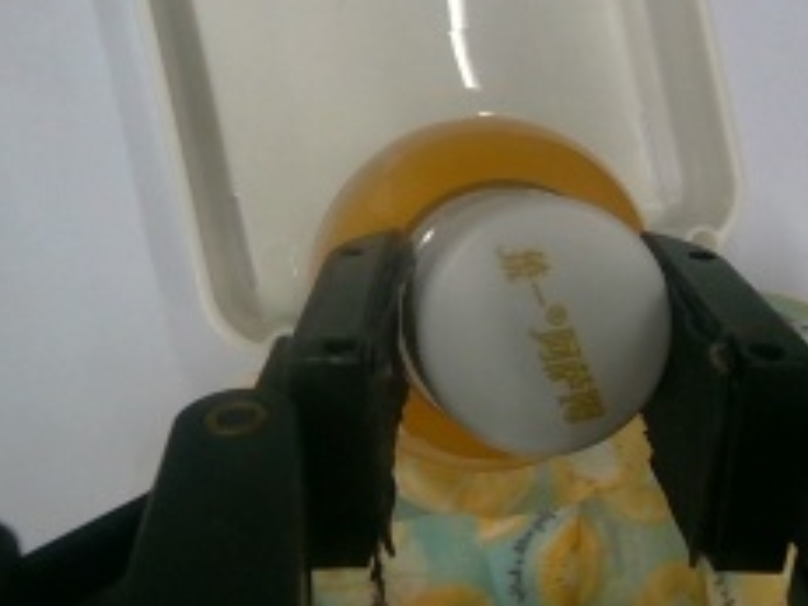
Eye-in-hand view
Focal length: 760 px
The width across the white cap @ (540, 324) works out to 3.1 centimeters.
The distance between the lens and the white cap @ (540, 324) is 9.0 centimeters.
